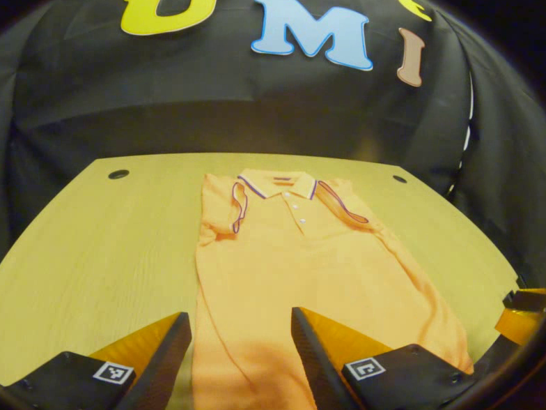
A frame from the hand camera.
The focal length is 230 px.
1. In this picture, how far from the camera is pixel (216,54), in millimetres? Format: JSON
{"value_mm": 478}
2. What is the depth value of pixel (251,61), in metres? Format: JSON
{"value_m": 0.507}
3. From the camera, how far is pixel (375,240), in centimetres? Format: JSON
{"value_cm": 36.7}
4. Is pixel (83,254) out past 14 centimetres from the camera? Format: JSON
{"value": true}
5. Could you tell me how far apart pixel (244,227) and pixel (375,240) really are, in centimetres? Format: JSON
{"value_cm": 23.5}
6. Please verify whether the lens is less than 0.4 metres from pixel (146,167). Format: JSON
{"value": false}
